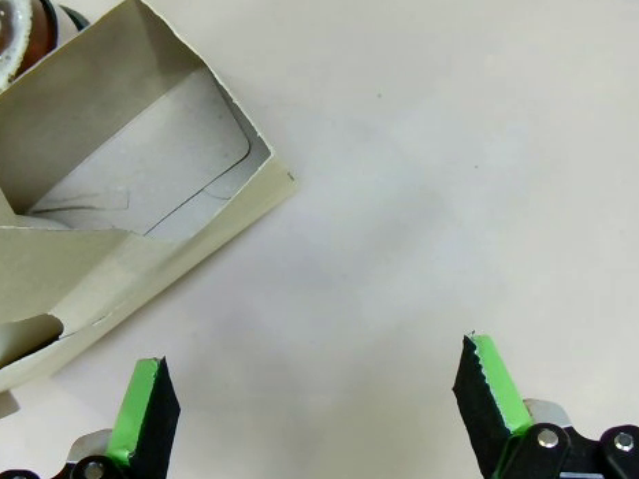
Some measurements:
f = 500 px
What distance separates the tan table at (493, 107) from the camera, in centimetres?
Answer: Approximately 23.6 cm.
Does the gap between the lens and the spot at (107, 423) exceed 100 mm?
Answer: Yes
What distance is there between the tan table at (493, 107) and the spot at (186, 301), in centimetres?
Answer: I get 18.4 cm.
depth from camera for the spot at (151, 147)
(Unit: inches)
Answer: Around 9.8 in.
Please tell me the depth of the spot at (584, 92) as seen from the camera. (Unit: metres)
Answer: Looks like 0.233 m.
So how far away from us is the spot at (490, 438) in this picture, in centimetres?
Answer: Approximately 11.0 cm.
